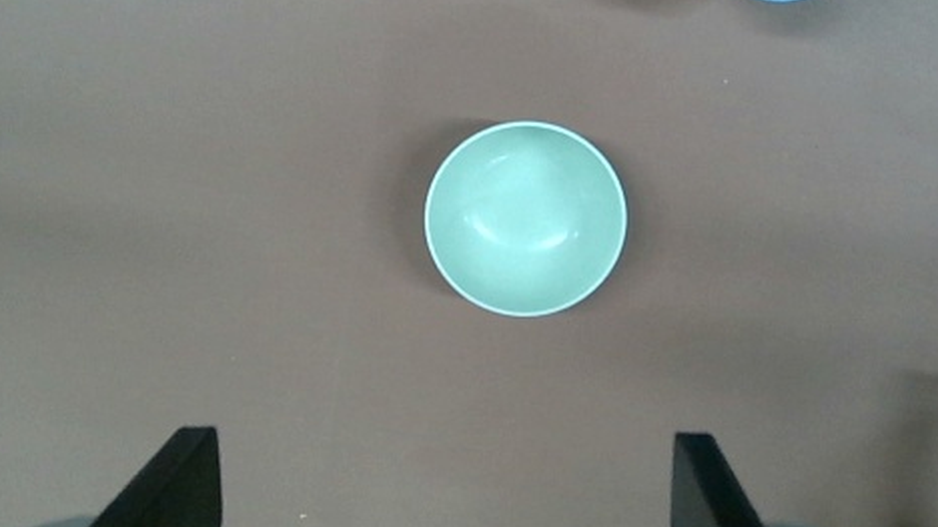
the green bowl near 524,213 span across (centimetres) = 14
